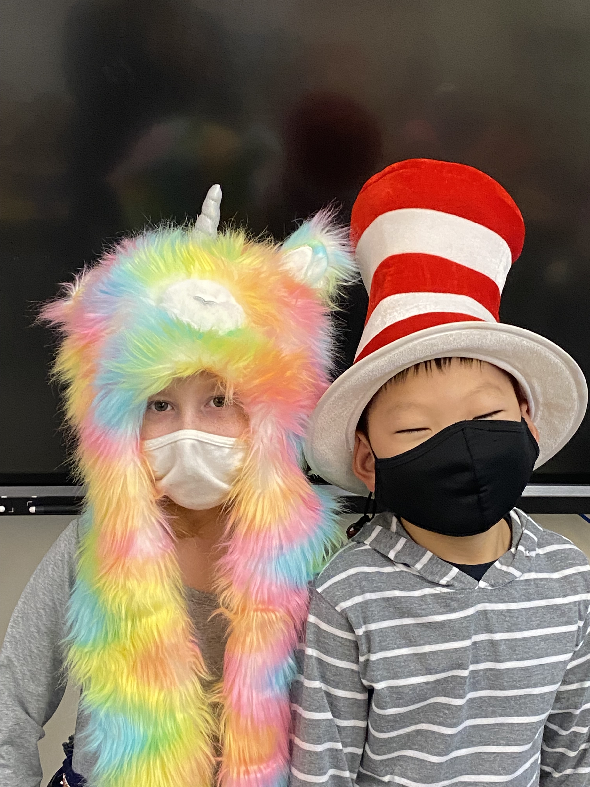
1. Can you estimate how far the spot at (132, 137) is from the black cloth face mask near (458, 476)? In inches, please. No need to be exact. Reply in plain English.
The 3D distance between the black cloth face mask near (458, 476) and the spot at (132, 137) comes to 28 inches.
2. Can you estimate how far the hat crown near (433, 247) is from the white cloth face mask near (194, 466)? In inches, please. No need to be exact. Reply in plain English.
The 3D distance between the white cloth face mask near (194, 466) and the hat crown near (433, 247) comes to 15 inches.
3. Can you estimate how far the spot at (398, 279) is from the red hat stripe near (440, 198)? In inches, please. No need to be exact. Reply in plain English.
The 3D distance between the red hat stripe near (440, 198) and the spot at (398, 279) comes to 4 inches.
4. Can you estimate how far the white hat stripe near (433, 242) is from the spot at (428, 284)? In inches, please. No need to be exact. Reply in plain English.
The 3D distance between the spot at (428, 284) and the white hat stripe near (433, 242) comes to 2 inches.
